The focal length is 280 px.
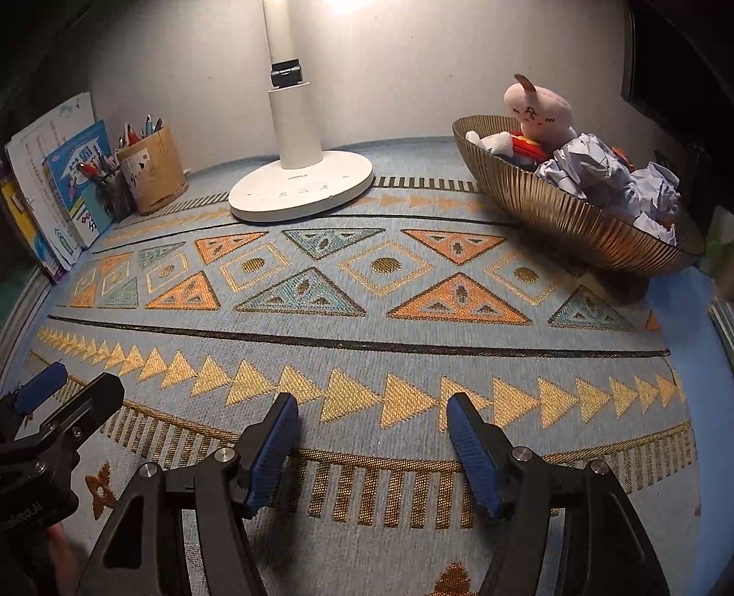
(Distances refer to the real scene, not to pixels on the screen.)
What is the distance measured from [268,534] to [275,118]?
34.7 centimetres

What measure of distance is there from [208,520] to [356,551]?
7.0 cm

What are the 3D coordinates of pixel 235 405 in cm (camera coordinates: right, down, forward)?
(-7.0, 4.2, 13.0)

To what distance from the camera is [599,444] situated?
10.0 centimetres

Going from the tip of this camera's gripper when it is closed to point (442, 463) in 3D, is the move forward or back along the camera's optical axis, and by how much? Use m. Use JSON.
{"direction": "back", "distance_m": 0.020}

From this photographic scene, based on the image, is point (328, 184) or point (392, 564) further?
point (328, 184)

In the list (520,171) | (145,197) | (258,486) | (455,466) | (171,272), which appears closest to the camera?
(258,486)

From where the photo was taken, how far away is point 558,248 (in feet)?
0.640

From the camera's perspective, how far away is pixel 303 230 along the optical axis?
22.2cm

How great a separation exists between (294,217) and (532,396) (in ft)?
0.725

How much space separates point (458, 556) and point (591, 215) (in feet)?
0.585

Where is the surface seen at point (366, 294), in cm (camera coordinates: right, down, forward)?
(-0.3, -1.9, 17.2)

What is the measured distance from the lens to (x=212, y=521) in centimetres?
4.6

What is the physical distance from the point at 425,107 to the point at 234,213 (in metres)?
0.259

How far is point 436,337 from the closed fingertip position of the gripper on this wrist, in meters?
0.050

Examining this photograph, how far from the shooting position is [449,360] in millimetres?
140

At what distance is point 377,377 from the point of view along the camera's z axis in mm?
137

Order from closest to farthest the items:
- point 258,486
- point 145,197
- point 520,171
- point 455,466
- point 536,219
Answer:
1. point 258,486
2. point 455,466
3. point 520,171
4. point 536,219
5. point 145,197

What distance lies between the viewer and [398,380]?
0.136 m

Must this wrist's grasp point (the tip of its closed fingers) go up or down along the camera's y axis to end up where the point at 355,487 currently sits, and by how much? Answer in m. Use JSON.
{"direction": "down", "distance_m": 0.032}

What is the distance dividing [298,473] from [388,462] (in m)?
0.040

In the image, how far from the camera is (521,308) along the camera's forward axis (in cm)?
15.8

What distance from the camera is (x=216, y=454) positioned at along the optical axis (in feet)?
0.228

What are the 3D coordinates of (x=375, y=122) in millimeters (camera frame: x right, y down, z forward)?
(6, -259, 294)

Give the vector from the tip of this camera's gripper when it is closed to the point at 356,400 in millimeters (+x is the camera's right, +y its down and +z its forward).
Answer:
(-8, -1, 1)

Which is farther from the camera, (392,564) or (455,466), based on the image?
(455,466)
